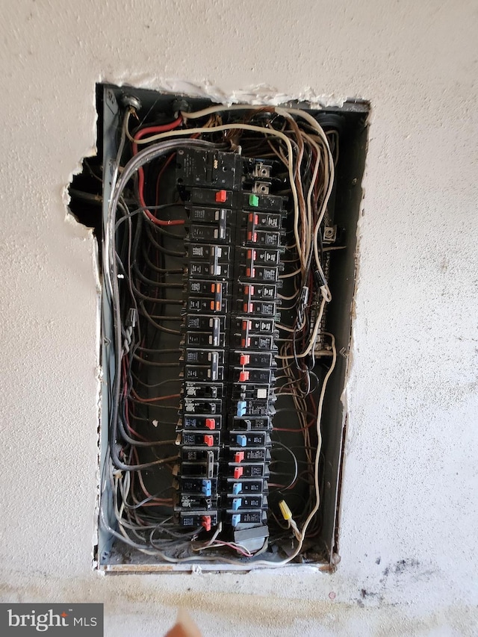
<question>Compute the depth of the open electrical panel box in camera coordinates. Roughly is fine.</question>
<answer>approx. 0.57 m</answer>
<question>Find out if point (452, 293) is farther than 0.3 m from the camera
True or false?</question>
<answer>true</answer>
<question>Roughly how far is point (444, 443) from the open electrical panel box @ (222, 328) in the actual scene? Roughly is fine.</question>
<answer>approx. 0.38 m</answer>
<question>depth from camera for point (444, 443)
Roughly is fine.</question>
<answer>approx. 0.57 m</answer>
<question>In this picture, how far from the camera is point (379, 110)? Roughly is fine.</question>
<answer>approx. 0.51 m</answer>
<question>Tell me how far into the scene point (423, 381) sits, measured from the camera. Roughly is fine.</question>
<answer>approx. 0.56 m</answer>
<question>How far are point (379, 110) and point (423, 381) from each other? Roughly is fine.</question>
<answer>approx. 0.38 m</answer>
